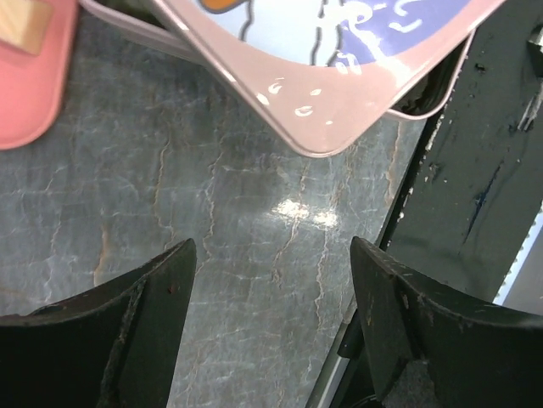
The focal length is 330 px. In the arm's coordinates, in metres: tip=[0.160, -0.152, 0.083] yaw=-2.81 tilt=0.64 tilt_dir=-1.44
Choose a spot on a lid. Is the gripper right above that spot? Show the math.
Lid: pixel (342, 76)
Where the gripper would land: (257, 205)
Gap right in the picture ~ 0.027 m
Gap up in the picture ~ 0.071 m
Picture right, in the arm's axes = (cos(yaw), sin(yaw)) = (cos(-2.81), sin(-2.81)) = (-0.946, -0.326)
Picture up, in the arm's axes = (-sin(yaw), cos(yaw)) = (0.326, -0.946)
Move = gap right * picture right + gap up * picture up = 0.027 * (-0.946, -0.326) + 0.071 * (0.326, -0.946) = (-0.002, -0.076) m
Goal = tip + move = (0.160, -0.152) + (-0.002, -0.076) = (0.158, -0.228) m
Length of the move = sqrt((-0.002)**2 + (-0.076)**2) = 0.076 m
Lined up (within 0.02 m)? 0.076 >= 0.02, so no
